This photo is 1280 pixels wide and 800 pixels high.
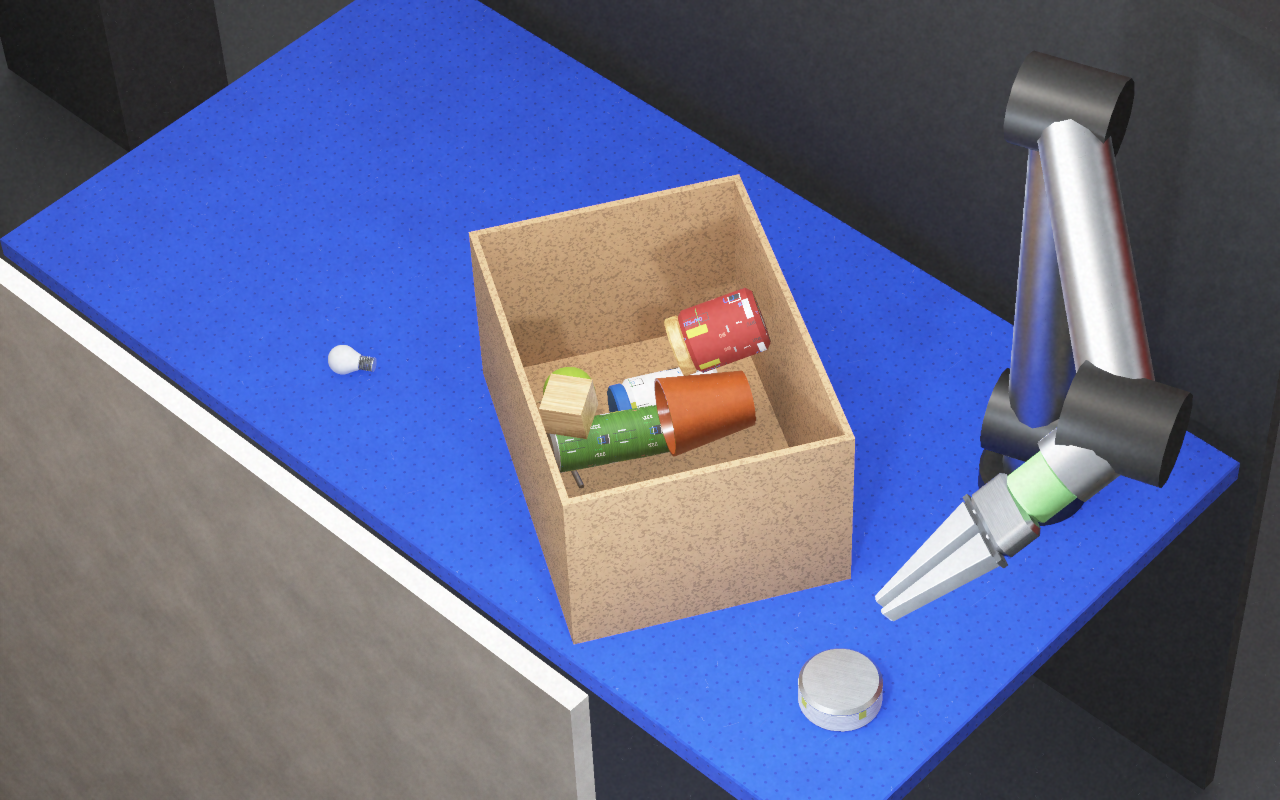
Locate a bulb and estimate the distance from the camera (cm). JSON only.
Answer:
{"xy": [349, 360], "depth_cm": 338.6}

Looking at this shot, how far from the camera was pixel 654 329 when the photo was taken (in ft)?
11.206

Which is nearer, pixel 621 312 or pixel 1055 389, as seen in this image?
pixel 1055 389

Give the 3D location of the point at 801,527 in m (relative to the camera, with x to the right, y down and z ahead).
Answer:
(0.164, 0.130, 3.103)

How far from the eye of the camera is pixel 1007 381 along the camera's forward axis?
317.0 centimetres

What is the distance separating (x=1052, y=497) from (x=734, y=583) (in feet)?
1.686

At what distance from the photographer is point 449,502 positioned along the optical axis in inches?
128.95

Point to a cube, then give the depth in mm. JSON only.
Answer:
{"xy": [568, 406], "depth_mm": 3153}

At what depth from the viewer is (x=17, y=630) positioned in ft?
10.676

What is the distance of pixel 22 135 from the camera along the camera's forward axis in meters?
4.635

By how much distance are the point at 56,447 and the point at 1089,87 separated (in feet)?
3.341

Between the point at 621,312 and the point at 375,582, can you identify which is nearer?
the point at 375,582

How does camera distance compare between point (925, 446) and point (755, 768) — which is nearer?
point (755, 768)

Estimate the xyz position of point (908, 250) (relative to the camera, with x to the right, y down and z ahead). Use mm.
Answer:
(312, -174, 3547)

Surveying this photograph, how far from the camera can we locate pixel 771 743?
3047 millimetres

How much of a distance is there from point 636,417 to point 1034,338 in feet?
1.436

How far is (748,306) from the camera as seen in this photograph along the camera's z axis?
3.127 meters

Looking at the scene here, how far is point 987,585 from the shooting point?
3.175m

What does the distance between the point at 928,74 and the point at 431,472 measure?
0.695 metres
